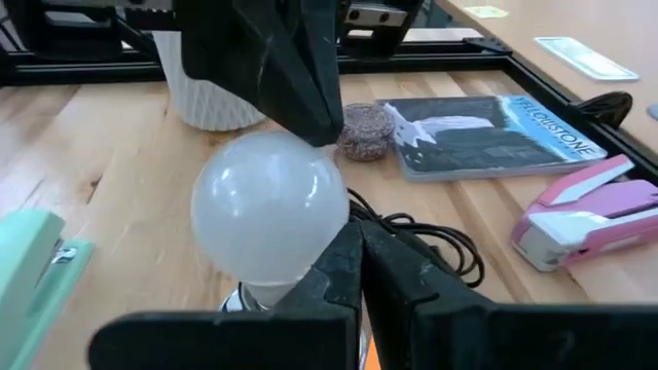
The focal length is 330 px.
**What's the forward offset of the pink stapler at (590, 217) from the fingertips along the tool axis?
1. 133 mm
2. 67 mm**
1.

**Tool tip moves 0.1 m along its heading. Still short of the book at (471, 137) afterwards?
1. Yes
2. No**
1.

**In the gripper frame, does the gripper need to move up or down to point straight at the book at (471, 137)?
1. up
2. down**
2.

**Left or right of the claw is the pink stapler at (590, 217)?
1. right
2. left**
1.

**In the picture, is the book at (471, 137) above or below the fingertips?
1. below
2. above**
2.

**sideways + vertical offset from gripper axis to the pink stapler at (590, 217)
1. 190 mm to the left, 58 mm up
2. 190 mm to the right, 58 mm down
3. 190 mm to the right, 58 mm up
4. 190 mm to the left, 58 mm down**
2.

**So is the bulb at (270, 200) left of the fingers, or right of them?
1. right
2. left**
2.

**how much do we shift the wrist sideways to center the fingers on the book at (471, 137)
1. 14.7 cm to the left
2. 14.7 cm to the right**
2.

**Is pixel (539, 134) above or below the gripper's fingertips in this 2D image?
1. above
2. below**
1.

